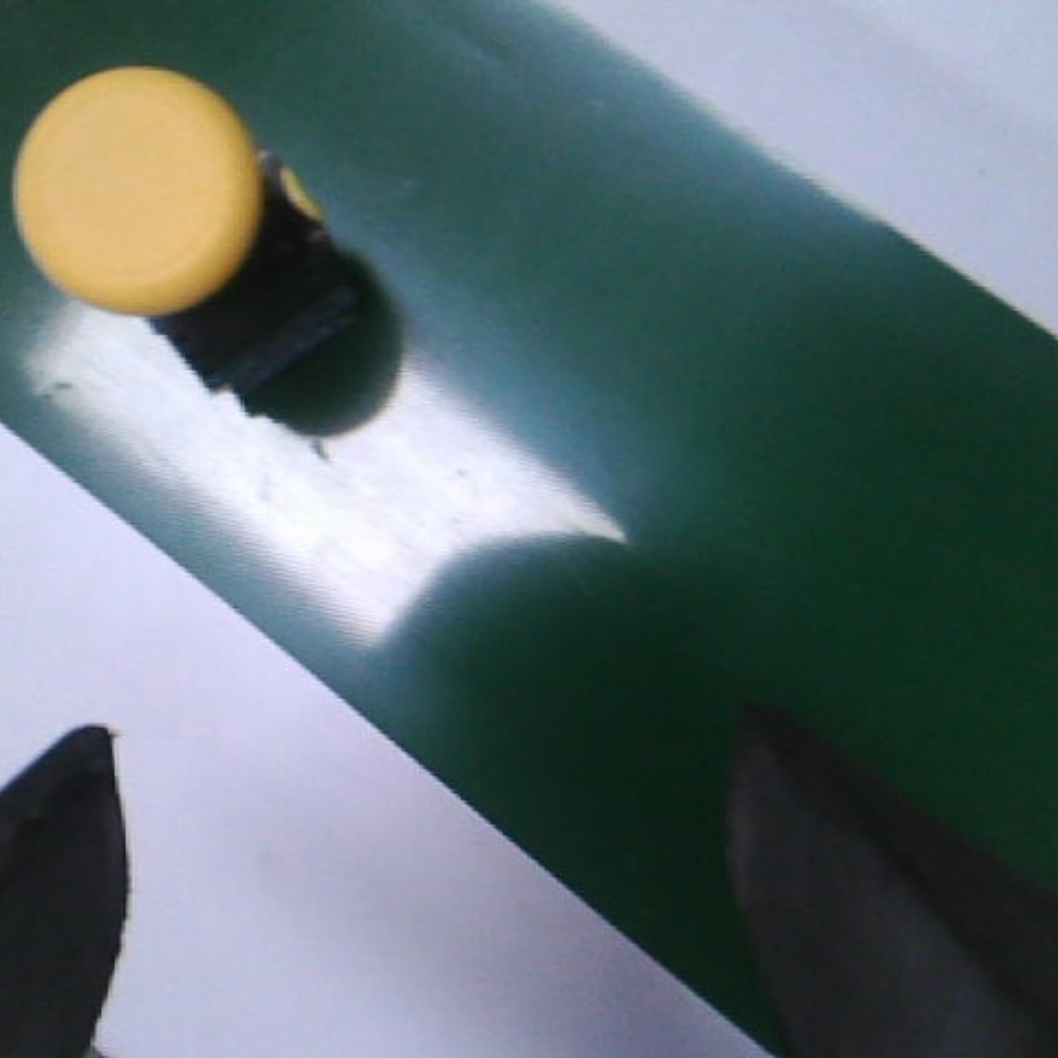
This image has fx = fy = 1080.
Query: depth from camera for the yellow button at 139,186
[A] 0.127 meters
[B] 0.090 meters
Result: [A]
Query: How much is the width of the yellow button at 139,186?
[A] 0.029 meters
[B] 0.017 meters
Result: [A]
